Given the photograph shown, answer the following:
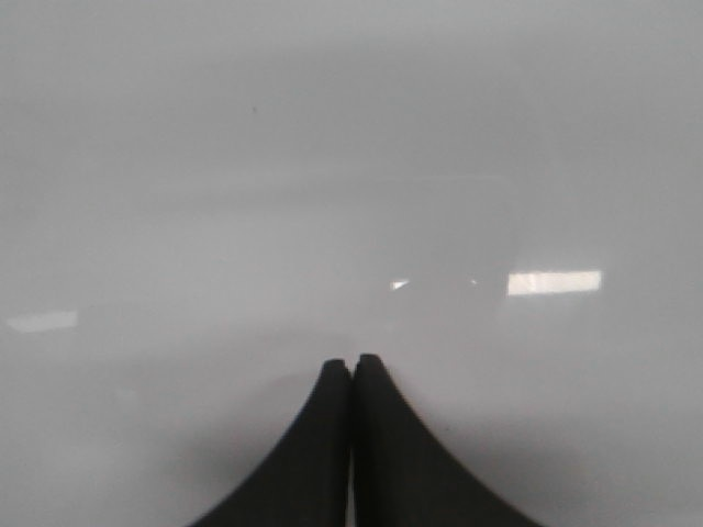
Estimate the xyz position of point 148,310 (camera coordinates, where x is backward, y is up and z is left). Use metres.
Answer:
(-0.151, -0.016, 0.058)

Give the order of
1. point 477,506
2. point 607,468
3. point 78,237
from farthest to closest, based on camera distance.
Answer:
point 78,237 → point 607,468 → point 477,506

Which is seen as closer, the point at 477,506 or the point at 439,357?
the point at 477,506

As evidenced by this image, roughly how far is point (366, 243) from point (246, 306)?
0.125ft

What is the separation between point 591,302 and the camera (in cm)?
13.6

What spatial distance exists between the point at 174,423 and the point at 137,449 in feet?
0.041

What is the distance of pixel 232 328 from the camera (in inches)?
5.93

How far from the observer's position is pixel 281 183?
14.8 cm

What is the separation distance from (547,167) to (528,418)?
0.212 ft

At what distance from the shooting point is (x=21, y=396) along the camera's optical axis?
0.506ft

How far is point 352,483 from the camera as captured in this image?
0.093 m

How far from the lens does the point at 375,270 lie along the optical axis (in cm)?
14.6

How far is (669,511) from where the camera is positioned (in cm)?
13.2

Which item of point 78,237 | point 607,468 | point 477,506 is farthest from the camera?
point 78,237

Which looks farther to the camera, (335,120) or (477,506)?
(335,120)

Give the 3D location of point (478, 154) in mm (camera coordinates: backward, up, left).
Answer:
(-142, 26, -32)

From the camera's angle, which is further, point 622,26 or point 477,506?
point 622,26

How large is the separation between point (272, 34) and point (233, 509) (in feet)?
0.395

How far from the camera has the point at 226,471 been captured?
0.147 meters

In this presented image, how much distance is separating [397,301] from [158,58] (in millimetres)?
93

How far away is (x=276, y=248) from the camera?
150 mm

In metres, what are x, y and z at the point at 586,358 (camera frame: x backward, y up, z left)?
(-0.136, -0.027, -0.058)

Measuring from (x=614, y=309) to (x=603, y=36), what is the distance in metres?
0.069
